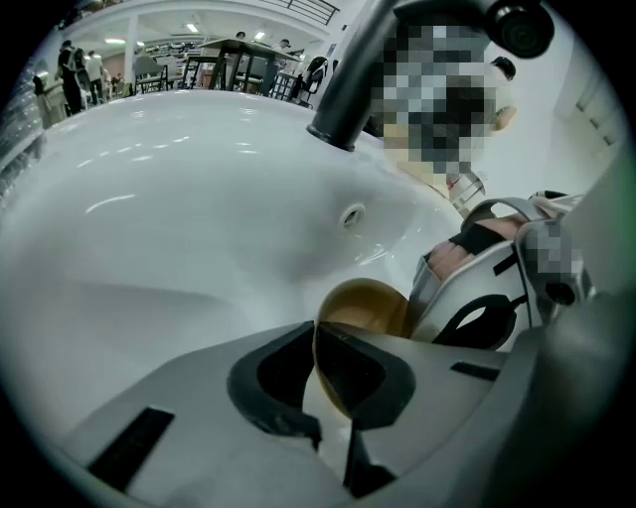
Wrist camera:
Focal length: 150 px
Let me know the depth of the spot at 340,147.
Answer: It's 0.103 m away.
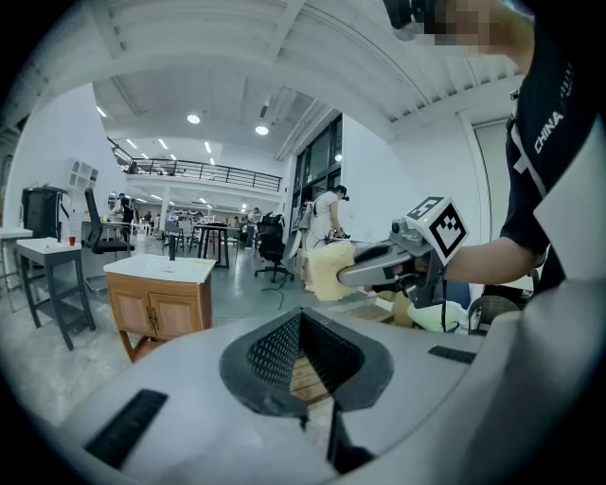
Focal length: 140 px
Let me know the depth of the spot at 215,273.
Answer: It's 2.106 m away.
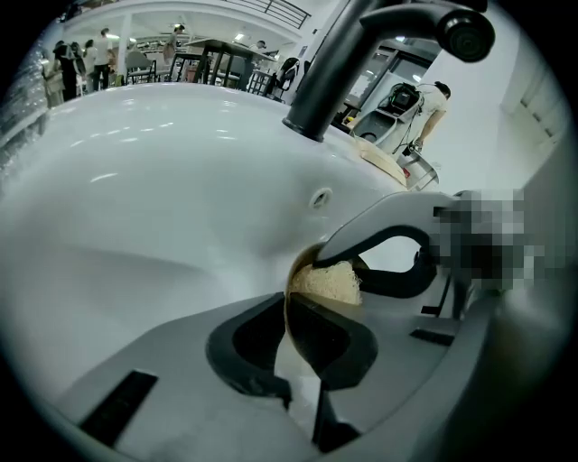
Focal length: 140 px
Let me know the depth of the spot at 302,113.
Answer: It's 0.096 m away.
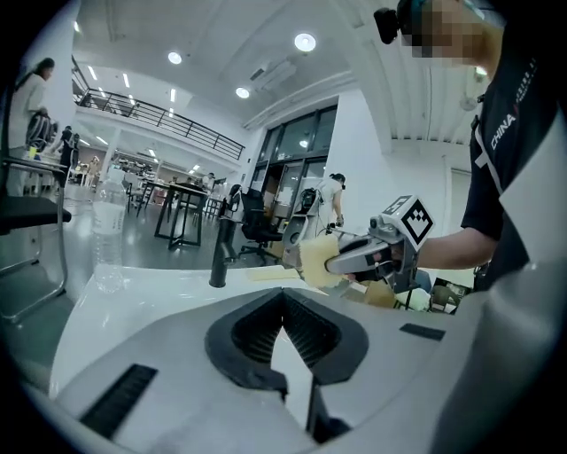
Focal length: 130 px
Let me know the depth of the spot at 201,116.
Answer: It's 4.155 m away.
